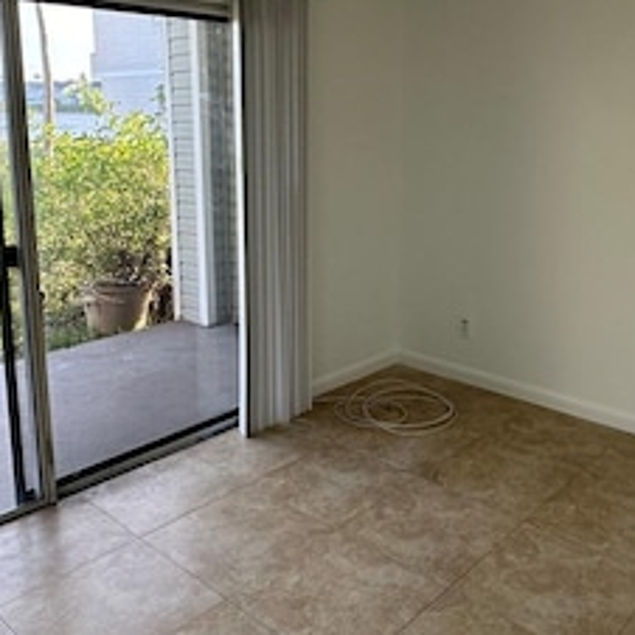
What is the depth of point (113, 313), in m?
3.17
